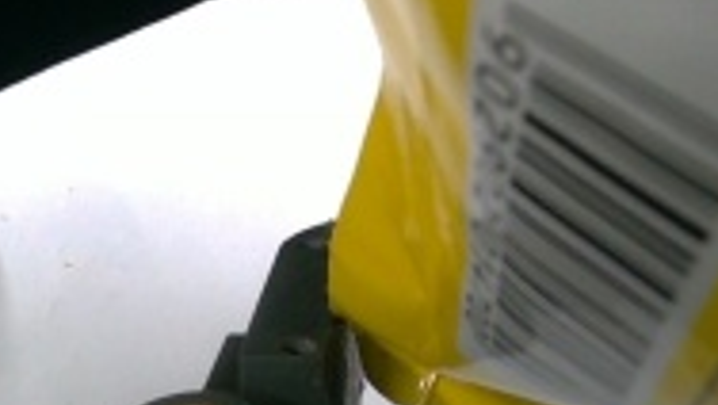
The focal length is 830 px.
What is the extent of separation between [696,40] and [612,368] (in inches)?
1.15

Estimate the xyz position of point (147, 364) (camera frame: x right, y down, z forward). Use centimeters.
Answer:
(-6.4, 5.0, 25.5)

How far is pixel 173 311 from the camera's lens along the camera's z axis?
0.269 metres

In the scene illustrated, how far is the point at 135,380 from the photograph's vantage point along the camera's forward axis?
0.252 metres

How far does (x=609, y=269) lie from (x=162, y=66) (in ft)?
1.122

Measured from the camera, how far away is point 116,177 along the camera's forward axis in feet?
1.063

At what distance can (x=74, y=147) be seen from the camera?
34.4 cm

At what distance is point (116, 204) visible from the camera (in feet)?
1.027

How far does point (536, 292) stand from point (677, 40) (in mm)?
25

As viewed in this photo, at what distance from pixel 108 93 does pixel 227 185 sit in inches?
3.66

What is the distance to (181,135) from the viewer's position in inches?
13.22

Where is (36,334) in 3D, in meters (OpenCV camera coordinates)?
(-0.105, 0.044, 0.275)

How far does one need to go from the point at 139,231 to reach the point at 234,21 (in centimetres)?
13.2

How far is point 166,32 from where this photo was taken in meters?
0.394

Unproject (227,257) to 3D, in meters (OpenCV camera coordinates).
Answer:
(-0.044, 0.019, 0.282)

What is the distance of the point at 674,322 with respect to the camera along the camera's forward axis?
5.4 centimetres

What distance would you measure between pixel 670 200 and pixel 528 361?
2.5 cm

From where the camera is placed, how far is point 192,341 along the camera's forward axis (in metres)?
0.258
